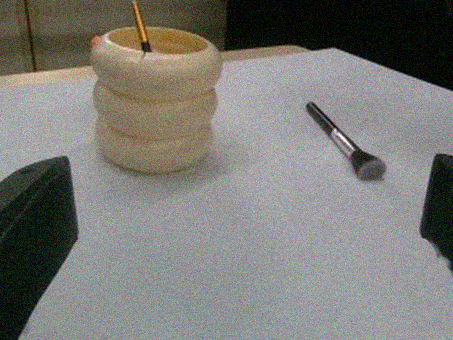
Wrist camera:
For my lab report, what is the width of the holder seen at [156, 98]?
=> 0.095 meters
